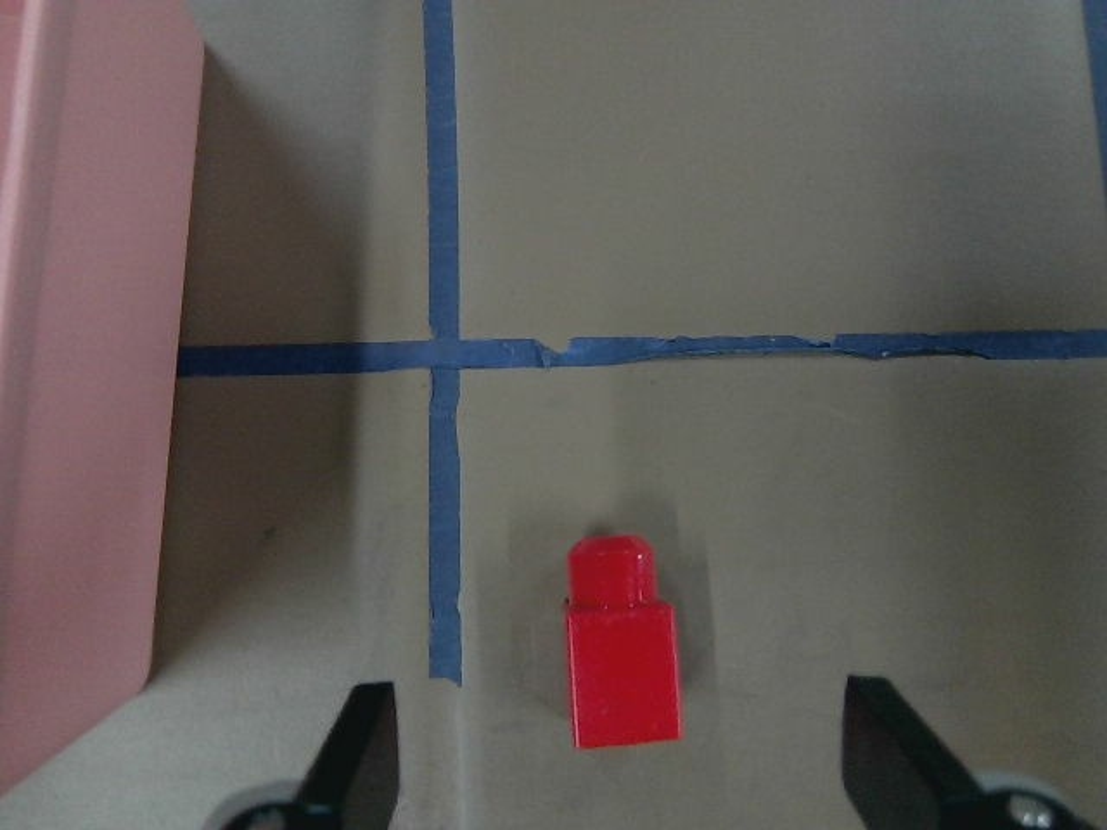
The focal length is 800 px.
Input: Can u tell how long the red block seen at x=625, y=675 is
A rough figure will do.
Output: 6 cm
Input: Would the red block seen at x=625, y=675 make it through a 1 cm-wide passage?
Output: no
